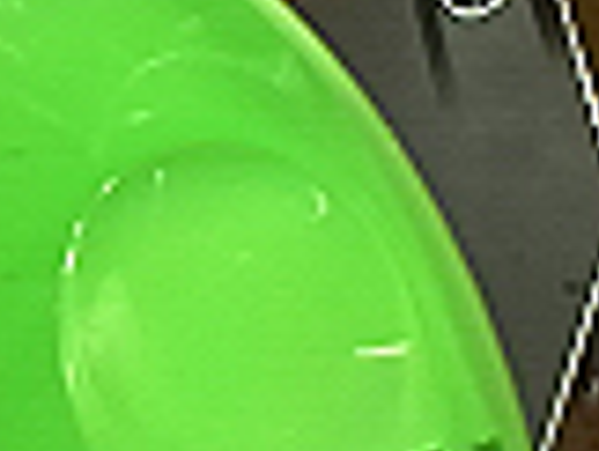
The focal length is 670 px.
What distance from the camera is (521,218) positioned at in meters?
0.465

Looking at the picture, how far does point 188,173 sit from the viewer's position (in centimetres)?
17.5

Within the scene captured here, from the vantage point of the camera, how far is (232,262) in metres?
0.170

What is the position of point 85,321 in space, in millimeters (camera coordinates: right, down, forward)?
(-58, 26, 189)

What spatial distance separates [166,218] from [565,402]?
1.125 ft

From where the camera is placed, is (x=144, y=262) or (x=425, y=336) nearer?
(x=425, y=336)

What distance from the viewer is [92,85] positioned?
0.557 feet

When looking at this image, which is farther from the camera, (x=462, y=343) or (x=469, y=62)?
(x=469, y=62)

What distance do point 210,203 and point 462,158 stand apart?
351mm

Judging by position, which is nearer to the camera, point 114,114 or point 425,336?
point 425,336

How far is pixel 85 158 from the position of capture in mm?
181

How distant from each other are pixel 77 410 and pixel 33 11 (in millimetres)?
105

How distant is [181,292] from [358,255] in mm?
50

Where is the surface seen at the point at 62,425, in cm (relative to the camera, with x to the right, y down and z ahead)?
(-6.3, 5.4, 19.1)

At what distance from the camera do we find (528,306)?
0.457 meters

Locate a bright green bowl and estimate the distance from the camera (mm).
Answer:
[92, 232], 187 mm

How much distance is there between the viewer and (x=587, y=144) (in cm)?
44.8

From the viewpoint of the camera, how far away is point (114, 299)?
18.5 centimetres
